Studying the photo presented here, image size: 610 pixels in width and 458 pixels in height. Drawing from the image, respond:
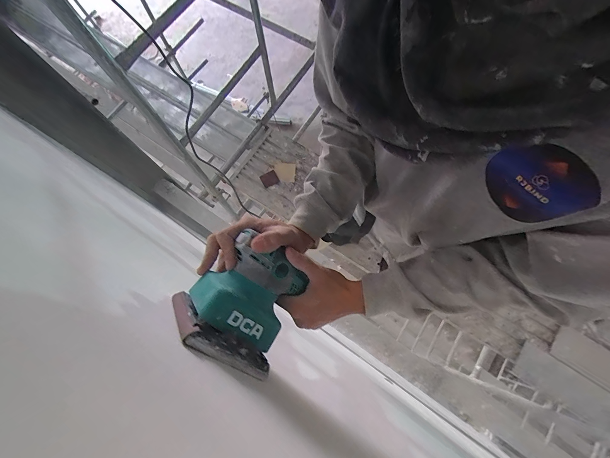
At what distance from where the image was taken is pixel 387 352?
202.0cm

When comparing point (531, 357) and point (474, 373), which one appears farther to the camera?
point (474, 373)

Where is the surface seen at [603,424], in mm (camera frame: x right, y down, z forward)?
(1069, 699, 1017)

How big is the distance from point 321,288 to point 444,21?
0.867 ft

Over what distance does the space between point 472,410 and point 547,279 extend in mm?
2085

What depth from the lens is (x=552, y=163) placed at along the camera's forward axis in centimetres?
19.2

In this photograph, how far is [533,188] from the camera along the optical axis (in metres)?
0.211

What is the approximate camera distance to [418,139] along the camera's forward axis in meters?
0.232

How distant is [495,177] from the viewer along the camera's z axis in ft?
0.757

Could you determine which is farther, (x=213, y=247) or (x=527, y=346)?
(x=527, y=346)

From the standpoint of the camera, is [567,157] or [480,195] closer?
[567,157]

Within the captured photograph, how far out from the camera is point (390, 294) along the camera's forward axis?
1.075ft

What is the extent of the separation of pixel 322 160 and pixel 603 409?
57.09 inches

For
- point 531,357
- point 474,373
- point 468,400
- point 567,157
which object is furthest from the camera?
point 468,400

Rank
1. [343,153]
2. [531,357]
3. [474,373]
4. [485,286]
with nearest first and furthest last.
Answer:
1. [485,286]
2. [343,153]
3. [531,357]
4. [474,373]

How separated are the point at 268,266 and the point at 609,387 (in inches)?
59.29

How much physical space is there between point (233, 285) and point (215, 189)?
1.245 m

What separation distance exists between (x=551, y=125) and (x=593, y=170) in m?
0.056

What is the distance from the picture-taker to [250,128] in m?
1.592

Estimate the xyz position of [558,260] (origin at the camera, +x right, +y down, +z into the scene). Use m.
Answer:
(0.234, 0.029, 0.262)

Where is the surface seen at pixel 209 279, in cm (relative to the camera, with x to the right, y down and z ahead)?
(-10.7, 5.6, 31.8)

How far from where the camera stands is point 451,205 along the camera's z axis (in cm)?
29.7

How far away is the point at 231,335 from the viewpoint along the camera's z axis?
286 millimetres
